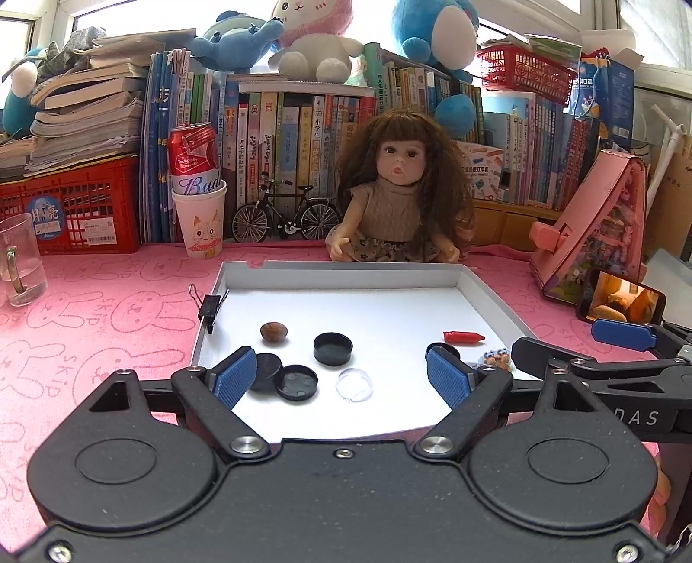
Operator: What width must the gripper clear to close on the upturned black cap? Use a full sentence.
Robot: To fit around the upturned black cap, the fingers should spread 0.034 m.
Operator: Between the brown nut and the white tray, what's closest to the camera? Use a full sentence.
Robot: Of the two, the brown nut and the white tray, the one nearest the camera is the brown nut.
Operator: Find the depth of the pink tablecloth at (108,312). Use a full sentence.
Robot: Measured from the camera, the pink tablecloth is 0.288 m away.
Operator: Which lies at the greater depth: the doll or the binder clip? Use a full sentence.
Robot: Of the doll and the binder clip, the one with the larger depth is the doll.
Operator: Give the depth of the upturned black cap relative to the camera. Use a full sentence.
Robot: The photo places the upturned black cap at a depth of 0.281 m.
